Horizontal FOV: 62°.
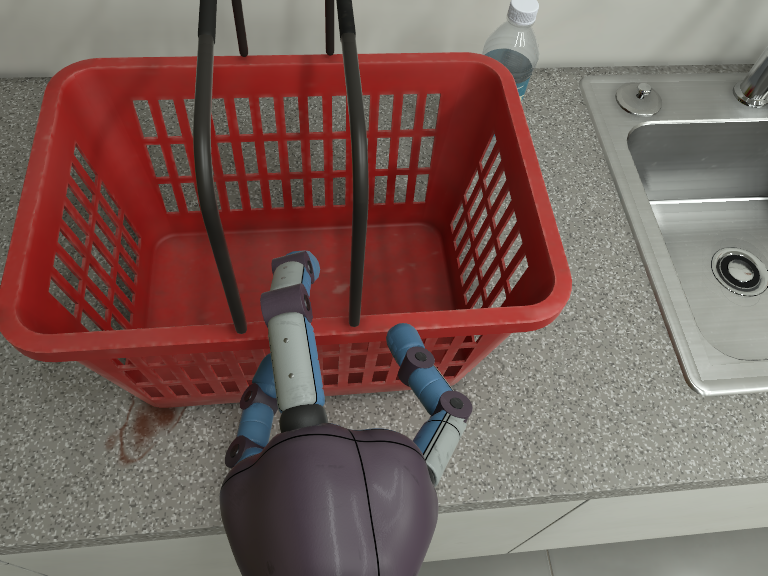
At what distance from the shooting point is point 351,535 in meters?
0.23

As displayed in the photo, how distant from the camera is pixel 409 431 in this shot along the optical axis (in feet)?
2.20

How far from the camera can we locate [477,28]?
35.45 inches

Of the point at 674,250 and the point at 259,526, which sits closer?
the point at 259,526

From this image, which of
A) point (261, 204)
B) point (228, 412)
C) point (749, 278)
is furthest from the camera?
point (749, 278)

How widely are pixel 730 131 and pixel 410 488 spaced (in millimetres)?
926

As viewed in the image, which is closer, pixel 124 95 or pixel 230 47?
pixel 124 95

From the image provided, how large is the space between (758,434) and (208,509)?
22.87 inches

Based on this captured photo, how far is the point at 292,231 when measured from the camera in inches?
30.90

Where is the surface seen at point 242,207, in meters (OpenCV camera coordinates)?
(-0.164, -0.094, 0.749)

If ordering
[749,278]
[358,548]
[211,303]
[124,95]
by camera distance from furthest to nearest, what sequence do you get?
[749,278] > [211,303] > [124,95] > [358,548]

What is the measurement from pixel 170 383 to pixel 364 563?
40.5 centimetres

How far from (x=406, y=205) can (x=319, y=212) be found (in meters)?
0.10

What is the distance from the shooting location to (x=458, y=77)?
64.0 cm

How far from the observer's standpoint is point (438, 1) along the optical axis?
2.811 feet

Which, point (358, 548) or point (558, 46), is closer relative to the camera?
point (358, 548)

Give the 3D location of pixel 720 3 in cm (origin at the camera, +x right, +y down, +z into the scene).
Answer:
(47.3, -40.0, 90.6)

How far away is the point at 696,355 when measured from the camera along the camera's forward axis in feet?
2.42

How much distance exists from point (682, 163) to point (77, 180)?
874 millimetres

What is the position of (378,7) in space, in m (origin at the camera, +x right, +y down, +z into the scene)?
(-0.007, -0.373, 0.855)

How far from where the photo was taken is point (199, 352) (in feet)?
1.54

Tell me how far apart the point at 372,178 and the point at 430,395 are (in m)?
0.44

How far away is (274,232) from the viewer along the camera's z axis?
0.78 meters
